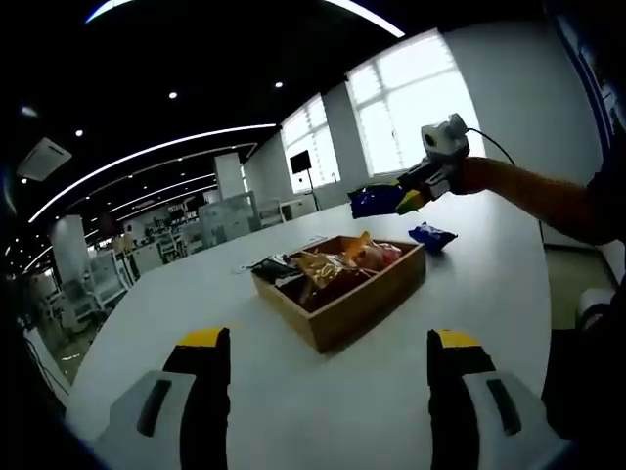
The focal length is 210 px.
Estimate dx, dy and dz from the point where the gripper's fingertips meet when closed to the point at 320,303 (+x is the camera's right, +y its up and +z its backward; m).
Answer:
(-0.003, -0.021, -0.090)

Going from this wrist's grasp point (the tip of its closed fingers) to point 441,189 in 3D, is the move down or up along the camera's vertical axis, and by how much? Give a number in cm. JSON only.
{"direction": "up", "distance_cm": 12.6}

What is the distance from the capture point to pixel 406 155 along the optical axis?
7.890 feet

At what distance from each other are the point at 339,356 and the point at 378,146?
9.787 feet

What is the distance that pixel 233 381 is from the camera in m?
0.155

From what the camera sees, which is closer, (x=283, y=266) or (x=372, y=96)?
(x=283, y=266)

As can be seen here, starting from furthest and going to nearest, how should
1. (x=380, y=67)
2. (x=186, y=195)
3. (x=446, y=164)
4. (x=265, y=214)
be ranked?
(x=186, y=195)
(x=265, y=214)
(x=380, y=67)
(x=446, y=164)

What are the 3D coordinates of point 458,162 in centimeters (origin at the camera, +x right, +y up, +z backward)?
(22.3, 12.5, -27.6)

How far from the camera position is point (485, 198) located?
0.677 m

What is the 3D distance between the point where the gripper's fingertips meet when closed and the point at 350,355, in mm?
87

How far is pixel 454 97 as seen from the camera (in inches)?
62.02

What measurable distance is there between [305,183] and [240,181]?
7.533 ft

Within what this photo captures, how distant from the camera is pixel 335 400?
0.126 metres

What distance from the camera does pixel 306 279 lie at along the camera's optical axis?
25.2 centimetres

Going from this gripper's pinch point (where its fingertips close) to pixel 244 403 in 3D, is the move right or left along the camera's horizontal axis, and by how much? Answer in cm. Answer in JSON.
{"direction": "left", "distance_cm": 7.1}

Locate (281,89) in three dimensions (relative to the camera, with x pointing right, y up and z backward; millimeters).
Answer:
(-806, 2649, -2946)

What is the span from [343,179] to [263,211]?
1422 mm

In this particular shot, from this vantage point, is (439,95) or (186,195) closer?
(439,95)

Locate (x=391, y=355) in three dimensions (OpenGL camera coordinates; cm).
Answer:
(6.1, -11.1, -16.1)

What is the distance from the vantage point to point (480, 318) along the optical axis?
0.160 m

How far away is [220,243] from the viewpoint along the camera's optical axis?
1240mm

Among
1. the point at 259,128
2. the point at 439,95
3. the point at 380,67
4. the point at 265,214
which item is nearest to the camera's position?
the point at 439,95

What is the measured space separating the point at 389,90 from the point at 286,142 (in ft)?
9.378

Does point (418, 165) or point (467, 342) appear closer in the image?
point (467, 342)

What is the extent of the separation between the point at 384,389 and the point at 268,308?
21.3cm

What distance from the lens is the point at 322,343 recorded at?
186 mm

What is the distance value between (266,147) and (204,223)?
4.549 metres
